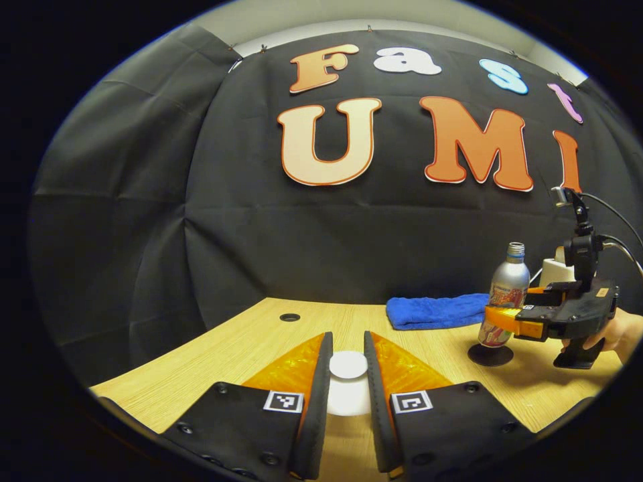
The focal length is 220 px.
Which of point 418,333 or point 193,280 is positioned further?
point 193,280

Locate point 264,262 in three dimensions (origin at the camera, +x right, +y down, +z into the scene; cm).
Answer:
(-18.7, 7.9, 67.6)

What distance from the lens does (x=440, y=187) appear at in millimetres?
498

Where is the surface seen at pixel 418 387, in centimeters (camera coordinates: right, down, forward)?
(4.2, 7.7, 6.9)

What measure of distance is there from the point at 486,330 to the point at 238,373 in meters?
0.418

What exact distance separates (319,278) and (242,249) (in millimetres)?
273

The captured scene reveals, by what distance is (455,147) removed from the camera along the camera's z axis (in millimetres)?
453

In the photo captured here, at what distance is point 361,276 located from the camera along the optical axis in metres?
0.619

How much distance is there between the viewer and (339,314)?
22.53 inches

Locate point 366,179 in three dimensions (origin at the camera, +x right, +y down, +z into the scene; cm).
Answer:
(12.0, -19.3, 55.9)

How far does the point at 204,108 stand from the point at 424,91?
0.790 metres

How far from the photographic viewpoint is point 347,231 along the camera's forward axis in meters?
0.600

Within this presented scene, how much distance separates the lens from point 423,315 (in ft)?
1.464

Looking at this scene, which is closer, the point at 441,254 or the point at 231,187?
the point at 441,254

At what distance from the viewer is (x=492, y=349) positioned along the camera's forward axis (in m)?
0.257

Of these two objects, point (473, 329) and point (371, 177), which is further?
point (371, 177)

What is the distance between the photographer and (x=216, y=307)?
2.193 feet

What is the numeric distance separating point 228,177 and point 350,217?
16.93 inches

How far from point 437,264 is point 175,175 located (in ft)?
2.825

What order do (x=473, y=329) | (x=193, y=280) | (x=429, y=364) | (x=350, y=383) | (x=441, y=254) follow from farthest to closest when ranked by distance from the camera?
(x=193, y=280) → (x=441, y=254) → (x=473, y=329) → (x=429, y=364) → (x=350, y=383)

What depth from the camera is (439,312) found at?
1.492 ft

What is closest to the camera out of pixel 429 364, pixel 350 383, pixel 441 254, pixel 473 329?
pixel 350 383

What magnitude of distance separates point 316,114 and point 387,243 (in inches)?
19.82
